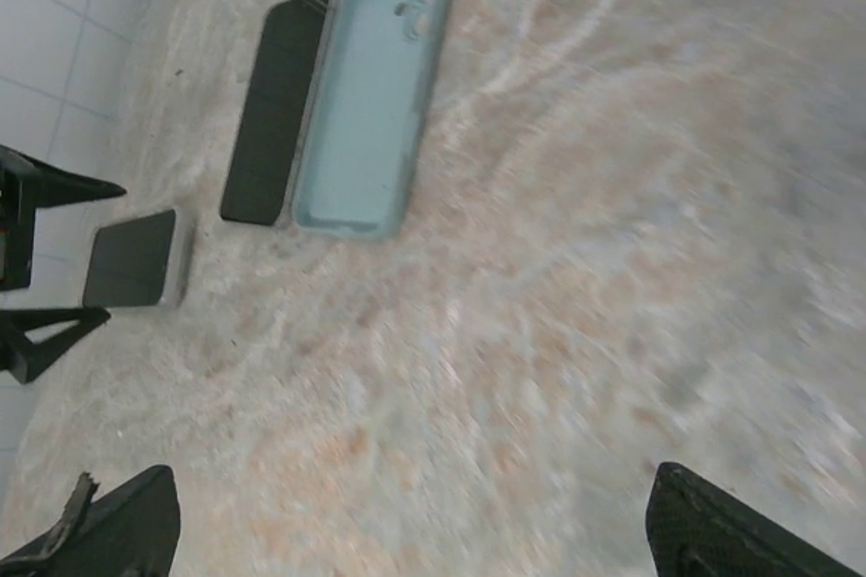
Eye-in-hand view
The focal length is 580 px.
(1) Moving the black phone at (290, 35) which way, left or right, would make it more off-centre in the picture?
Solution: left
(2) A gripper heading camera-left to come level with the black phone halts here. Which error is this, stopped short or overshot?
Solution: stopped short
